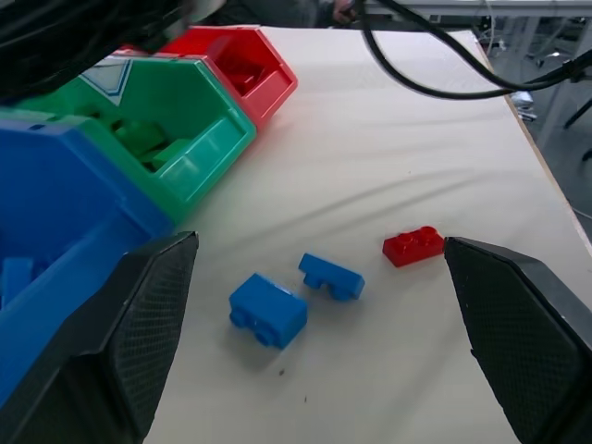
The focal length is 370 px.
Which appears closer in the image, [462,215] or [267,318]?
[267,318]

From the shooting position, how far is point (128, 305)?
0.206 ft

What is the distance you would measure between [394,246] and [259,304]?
0.275 feet

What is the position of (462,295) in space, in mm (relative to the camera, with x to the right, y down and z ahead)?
(43, 18, 93)

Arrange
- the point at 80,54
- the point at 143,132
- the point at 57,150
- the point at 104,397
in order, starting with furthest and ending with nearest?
the point at 143,132, the point at 57,150, the point at 80,54, the point at 104,397

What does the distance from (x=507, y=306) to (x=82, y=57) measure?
0.500 feet

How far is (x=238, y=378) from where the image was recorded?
0.15 meters

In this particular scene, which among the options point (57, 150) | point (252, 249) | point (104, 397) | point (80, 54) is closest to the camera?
point (104, 397)

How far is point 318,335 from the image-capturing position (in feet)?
0.56

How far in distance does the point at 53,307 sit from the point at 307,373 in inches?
3.99

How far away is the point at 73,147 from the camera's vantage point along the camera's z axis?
157 millimetres

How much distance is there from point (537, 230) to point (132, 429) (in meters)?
0.24

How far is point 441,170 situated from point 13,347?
26.9cm

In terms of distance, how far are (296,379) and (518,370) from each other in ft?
0.33

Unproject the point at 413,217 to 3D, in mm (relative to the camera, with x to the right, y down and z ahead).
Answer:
(75, -4, 234)

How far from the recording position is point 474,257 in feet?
0.29

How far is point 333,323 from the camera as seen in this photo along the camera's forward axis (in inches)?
6.88

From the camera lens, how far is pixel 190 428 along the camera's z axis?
135 mm

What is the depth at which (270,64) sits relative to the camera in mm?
338

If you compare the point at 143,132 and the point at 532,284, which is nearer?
the point at 532,284

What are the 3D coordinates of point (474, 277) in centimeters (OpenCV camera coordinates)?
(4.3, 1.3, 8.8)

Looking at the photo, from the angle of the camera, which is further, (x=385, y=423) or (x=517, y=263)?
(x=385, y=423)

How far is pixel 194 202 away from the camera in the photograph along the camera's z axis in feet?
0.67
